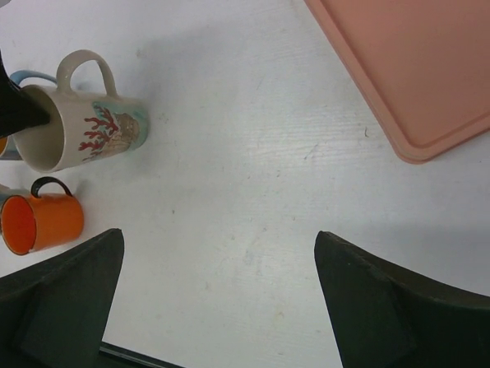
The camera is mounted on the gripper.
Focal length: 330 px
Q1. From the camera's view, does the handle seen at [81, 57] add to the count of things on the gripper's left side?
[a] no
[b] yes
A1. b

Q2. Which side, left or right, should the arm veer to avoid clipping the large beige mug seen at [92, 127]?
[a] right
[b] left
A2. a

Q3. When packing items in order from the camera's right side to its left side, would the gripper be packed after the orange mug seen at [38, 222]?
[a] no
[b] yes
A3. a

